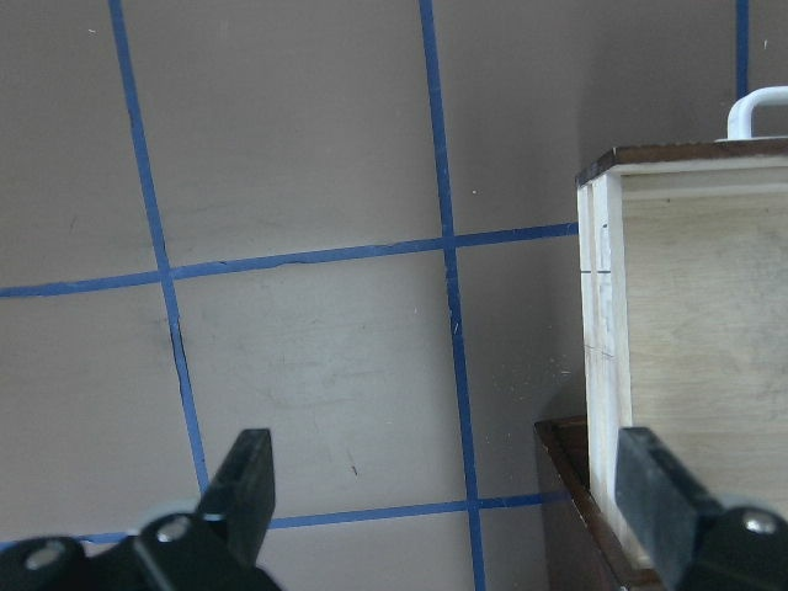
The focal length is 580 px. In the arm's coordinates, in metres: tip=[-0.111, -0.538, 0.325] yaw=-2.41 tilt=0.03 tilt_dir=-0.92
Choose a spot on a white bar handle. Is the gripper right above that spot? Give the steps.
White bar handle: at (740, 107)
Where the gripper would land: (425, 274)
Gap right in the image ≈ 0.178 m
Gap up in the image ≈ 0.110 m
Image right, in the arm's axes = (cos(yaw), sin(yaw)) = (cos(-2.41), sin(-2.41)) = (-0.744, -0.668)
Image up, in the arm's axes = (-sin(yaw), cos(yaw)) = (0.668, -0.744)
Move = gap right × image right + gap up × image up = 0.178 × (-0.744, -0.668) + 0.110 × (0.668, -0.744) = (-0.059, -0.201) m
New position = tip + move = (-0.111, -0.538) + (-0.059, -0.201) = (-0.170, -0.739) m
Length of the move = √((-0.059)² + (-0.201)²) = 0.209 m
Lined up (within 0.02 m)? 0.209 ≥ 0.02, so no
